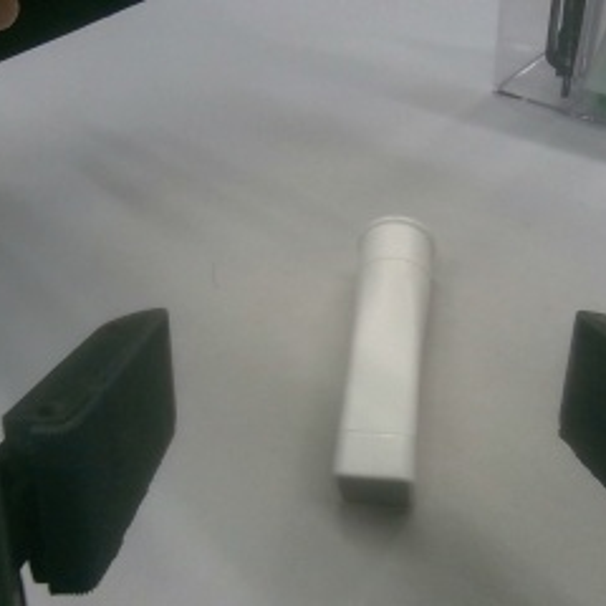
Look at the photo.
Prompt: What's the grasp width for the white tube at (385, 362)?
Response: approximately 0.8 inches

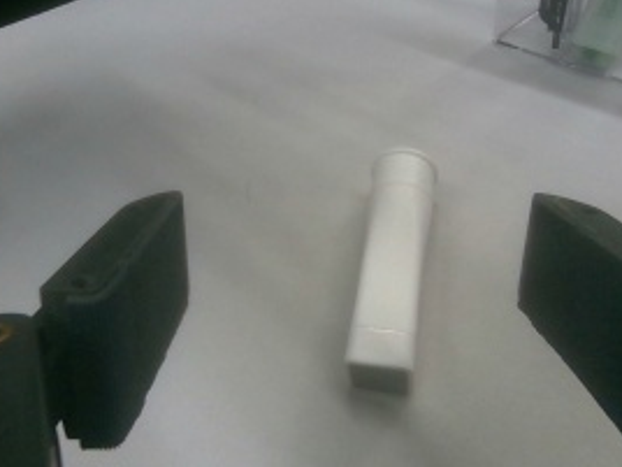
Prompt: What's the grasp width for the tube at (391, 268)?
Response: approximately 0.8 inches

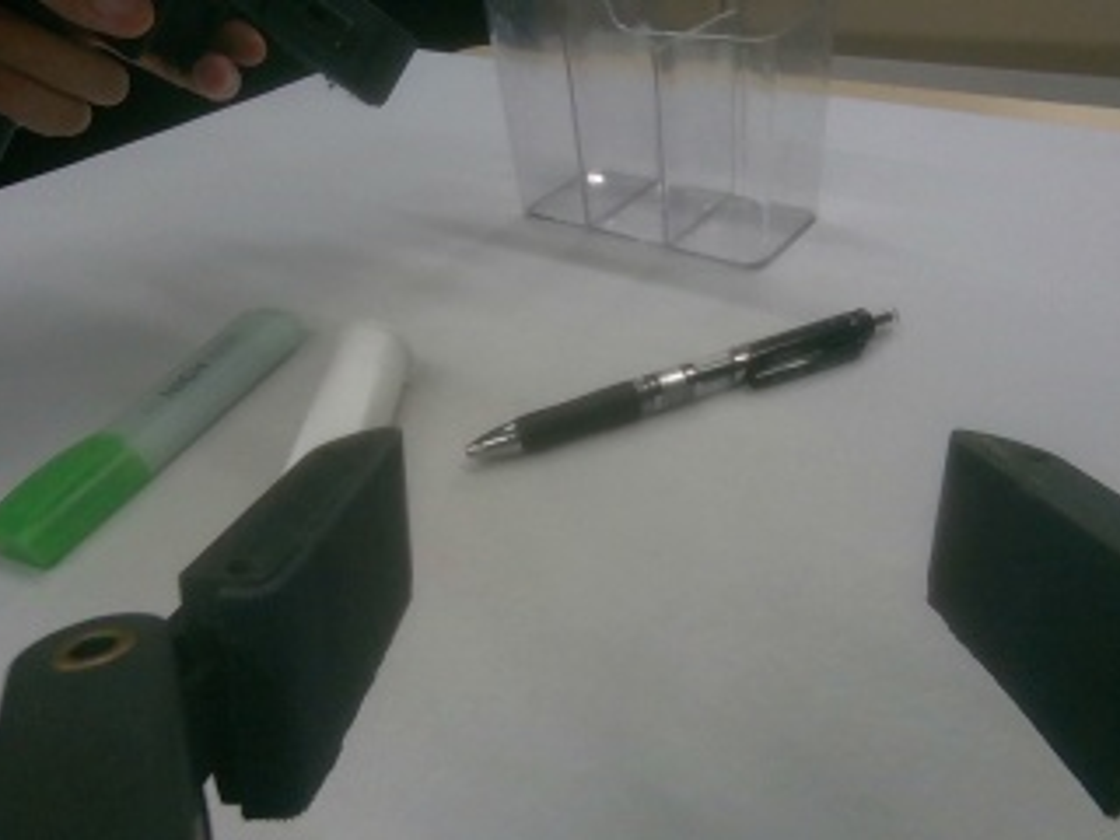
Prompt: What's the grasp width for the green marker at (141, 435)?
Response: approximately 0.8 inches

